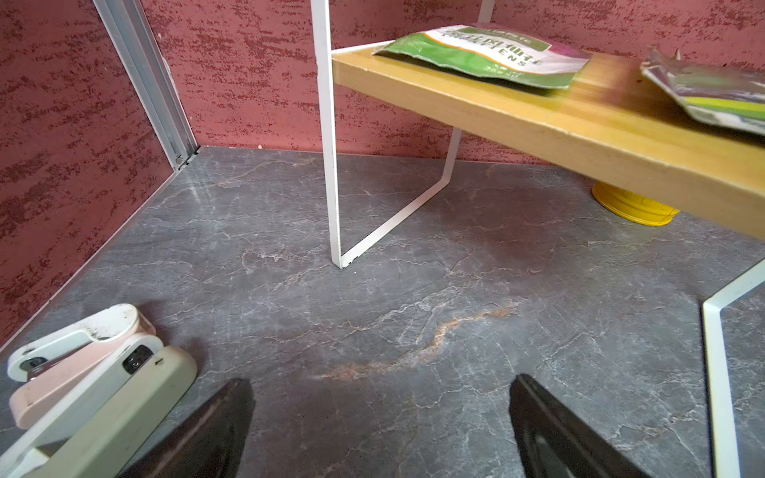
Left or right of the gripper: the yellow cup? right
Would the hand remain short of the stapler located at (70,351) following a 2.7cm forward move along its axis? yes
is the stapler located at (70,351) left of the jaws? yes
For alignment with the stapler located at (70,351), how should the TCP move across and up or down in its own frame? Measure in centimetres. left by 19.4cm, down by 4.8cm
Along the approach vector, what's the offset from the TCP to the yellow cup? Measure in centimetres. 25.1cm
